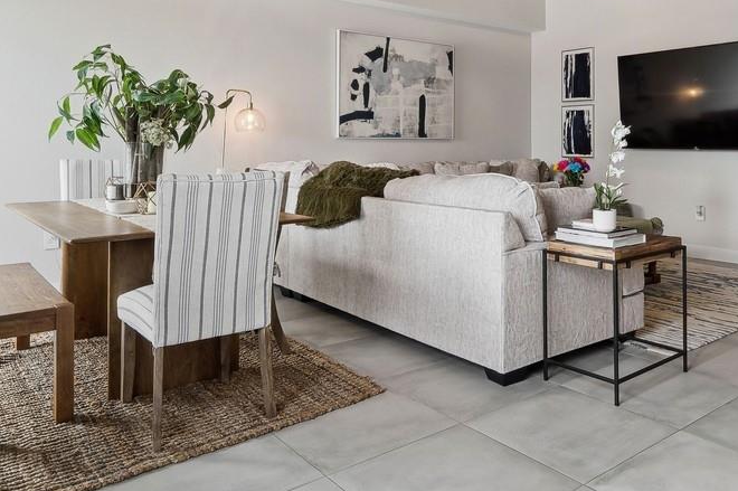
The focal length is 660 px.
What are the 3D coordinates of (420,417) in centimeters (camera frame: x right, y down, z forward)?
(24, 67, 274)

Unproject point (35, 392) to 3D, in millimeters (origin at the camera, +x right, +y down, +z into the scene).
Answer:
(-1409, 604, 3232)

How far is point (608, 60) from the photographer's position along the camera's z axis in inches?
265

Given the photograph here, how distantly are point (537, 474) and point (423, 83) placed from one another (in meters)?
5.13

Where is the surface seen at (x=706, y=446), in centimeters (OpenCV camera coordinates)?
(124, 72, 232)

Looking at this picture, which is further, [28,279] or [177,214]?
[28,279]

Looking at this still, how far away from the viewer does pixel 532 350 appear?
307cm

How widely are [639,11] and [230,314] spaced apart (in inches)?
222

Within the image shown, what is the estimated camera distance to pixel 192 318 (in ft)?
8.72

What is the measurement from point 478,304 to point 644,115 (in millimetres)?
4255

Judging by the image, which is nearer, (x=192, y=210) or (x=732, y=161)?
(x=192, y=210)

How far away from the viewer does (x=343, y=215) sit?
3920 mm

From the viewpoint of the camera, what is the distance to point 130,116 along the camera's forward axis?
3166 millimetres

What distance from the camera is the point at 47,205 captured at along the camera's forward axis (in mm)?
3833

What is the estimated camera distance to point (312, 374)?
3.31 meters

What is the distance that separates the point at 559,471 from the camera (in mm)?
2236

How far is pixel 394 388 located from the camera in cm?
309

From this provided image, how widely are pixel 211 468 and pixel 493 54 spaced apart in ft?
19.8

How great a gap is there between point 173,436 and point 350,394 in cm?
71

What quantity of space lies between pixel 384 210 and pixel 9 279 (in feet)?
5.73

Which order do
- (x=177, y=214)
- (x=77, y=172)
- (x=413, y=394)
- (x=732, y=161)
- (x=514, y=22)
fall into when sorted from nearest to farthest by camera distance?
(x=177, y=214) < (x=413, y=394) < (x=77, y=172) < (x=732, y=161) < (x=514, y=22)

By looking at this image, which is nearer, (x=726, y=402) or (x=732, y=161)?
(x=726, y=402)

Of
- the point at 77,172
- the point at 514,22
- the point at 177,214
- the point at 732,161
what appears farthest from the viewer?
the point at 514,22
